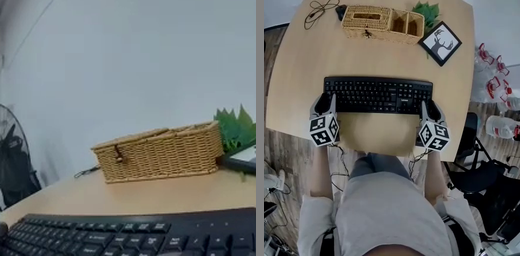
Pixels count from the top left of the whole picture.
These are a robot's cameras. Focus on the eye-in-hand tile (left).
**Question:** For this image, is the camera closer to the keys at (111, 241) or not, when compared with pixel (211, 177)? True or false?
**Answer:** True

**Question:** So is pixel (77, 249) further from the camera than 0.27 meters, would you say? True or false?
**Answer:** False

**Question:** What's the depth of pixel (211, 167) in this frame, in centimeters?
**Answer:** Close to 30.2 centimeters.

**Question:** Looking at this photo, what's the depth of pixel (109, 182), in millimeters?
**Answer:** Estimated at 473 millimeters.

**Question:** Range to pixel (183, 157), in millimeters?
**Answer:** Pixel (183, 157) sits about 331 millimeters away.

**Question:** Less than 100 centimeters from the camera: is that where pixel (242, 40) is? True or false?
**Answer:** True

